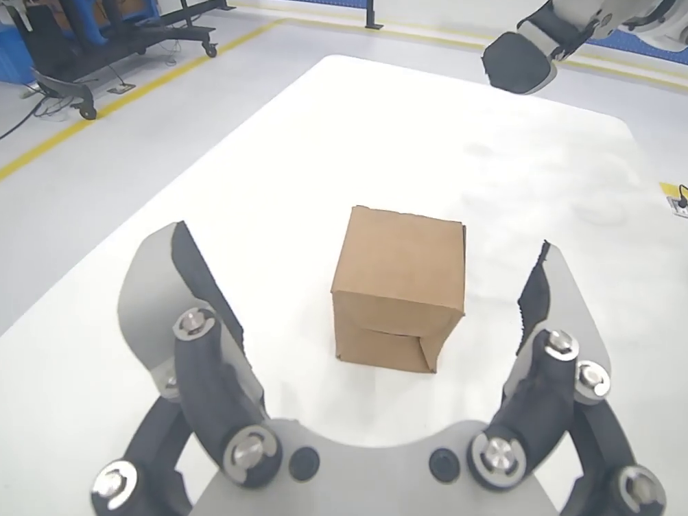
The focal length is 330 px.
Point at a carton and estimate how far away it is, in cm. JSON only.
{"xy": [402, 297], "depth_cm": 18.6}
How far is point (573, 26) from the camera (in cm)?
24.3
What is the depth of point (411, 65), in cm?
233.1
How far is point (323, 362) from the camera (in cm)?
24.1
